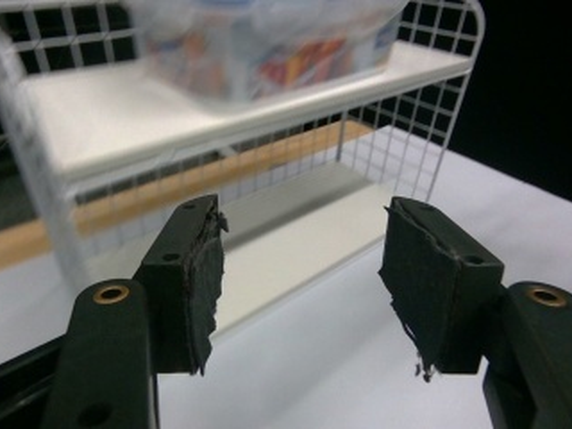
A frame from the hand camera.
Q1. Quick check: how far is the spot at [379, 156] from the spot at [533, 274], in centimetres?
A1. 29

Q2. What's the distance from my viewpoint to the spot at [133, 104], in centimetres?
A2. 25

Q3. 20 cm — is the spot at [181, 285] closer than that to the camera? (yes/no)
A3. Yes

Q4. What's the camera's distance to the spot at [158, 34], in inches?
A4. 10

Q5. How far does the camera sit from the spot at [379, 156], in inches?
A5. 25

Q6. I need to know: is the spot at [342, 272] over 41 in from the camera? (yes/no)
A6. No

